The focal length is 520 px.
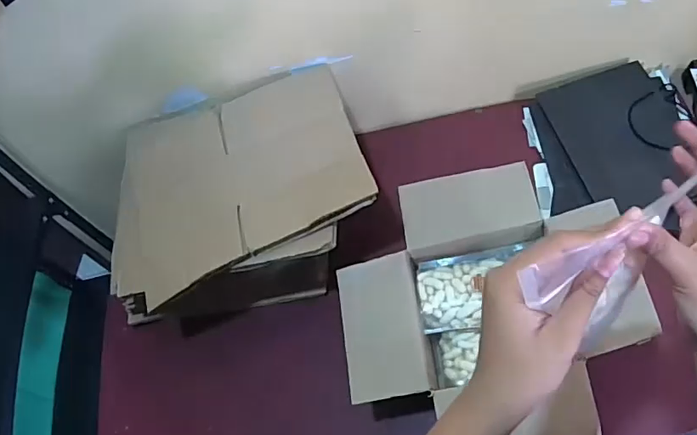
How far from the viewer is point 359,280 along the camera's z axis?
0.717 m

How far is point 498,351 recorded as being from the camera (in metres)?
0.284

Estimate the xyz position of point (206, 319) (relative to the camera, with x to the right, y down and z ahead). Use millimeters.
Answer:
(-261, 176, 901)

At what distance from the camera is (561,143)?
0.825m

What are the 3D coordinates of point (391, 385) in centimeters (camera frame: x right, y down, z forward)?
(5.0, 21.1, 63.5)

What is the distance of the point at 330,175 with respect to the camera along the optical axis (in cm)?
75.9

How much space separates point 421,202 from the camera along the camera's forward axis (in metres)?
0.732

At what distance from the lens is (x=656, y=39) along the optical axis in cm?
78.9

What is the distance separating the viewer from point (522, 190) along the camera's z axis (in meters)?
0.707

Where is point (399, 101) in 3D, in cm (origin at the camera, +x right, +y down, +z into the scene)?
(8.8, -20.9, 92.7)

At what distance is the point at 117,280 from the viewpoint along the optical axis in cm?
82.1

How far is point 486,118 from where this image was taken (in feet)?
3.119
